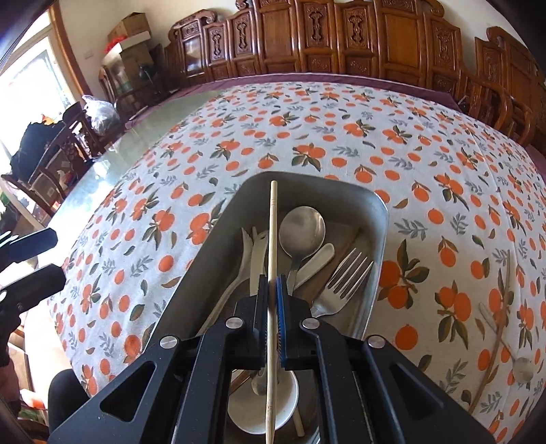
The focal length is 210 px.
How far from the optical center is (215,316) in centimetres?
15.7

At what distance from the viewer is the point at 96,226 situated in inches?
11.45

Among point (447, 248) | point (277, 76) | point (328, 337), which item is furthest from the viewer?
point (277, 76)

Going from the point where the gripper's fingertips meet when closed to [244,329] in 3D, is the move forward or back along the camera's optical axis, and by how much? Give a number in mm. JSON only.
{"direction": "back", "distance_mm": 52}

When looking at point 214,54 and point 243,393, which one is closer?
point 243,393

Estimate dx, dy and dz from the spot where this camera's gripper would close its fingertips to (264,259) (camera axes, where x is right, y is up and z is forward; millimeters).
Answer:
(-7, 14, 40)

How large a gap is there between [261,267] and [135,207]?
25.4 cm

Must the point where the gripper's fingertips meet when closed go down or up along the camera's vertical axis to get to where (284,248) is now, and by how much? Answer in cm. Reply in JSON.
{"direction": "up", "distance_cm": 2.0}

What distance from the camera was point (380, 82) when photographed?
2.352 ft

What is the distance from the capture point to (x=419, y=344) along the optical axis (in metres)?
0.120

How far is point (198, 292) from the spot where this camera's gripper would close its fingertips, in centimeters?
6.2

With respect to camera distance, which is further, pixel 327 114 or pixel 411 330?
pixel 327 114

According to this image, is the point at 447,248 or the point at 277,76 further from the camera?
the point at 277,76

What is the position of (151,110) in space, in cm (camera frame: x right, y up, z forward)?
(-81.0, 80.4, 107.4)

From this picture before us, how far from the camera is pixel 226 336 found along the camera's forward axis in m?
0.070

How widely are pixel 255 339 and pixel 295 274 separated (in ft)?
0.330

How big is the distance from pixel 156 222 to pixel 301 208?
0.633 feet

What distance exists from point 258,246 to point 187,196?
0.153 meters

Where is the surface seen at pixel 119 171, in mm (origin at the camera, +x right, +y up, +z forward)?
(-361, 139, 391)

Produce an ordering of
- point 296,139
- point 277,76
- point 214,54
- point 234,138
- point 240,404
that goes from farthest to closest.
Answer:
point 214,54
point 277,76
point 234,138
point 296,139
point 240,404

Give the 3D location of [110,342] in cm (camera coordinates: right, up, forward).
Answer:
(-18.6, -12.9, 16.2)

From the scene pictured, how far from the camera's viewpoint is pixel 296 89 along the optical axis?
17.61 inches

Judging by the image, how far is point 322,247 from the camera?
17.9 cm

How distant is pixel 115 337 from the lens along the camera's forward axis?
166 mm

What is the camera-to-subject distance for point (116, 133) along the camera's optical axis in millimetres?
1222

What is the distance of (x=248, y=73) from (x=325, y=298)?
142.7 centimetres

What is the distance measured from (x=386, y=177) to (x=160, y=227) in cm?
29.3
